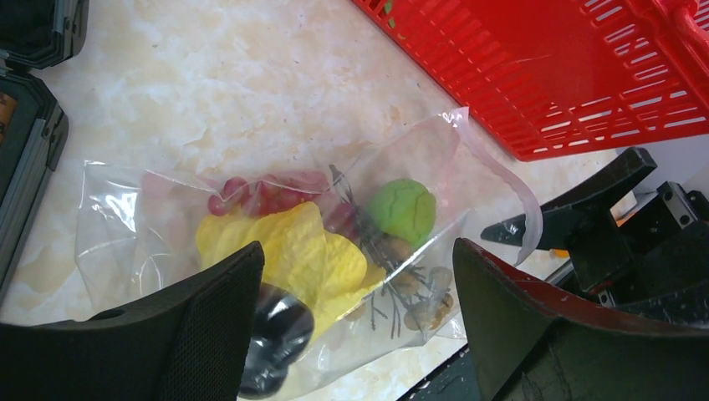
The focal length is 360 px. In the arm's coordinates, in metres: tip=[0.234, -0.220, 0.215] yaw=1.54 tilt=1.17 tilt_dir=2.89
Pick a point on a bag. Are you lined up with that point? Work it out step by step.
Bag: at (343, 308)
Where the gripper would land if lowered straight down: (286, 264)
Offset right in the picture ≈ 0.042 m
Offset up in the picture ≈ -0.030 m
Picture right, in the arm's axes = (cos(yaw), sin(yaw)) = (cos(1.54), sin(1.54)) = (0.031, 1.000)
Picture up, in the arm's axes = (-sin(yaw), cos(yaw)) = (-1.000, 0.031)
Move = offset right × picture right + offset up × picture up = 0.042 × (0.031, 1.000) + (-0.030) × (-1.000, 0.031) = (0.031, 0.041) m
Goal = tip + move = (0.234, -0.220) + (0.031, 0.041) = (0.265, -0.179) m
Distance to move = √(0.031² + 0.041²) = 0.051 m
Lined up (within 0.02 m)? 0.051 ≥ 0.02, so no
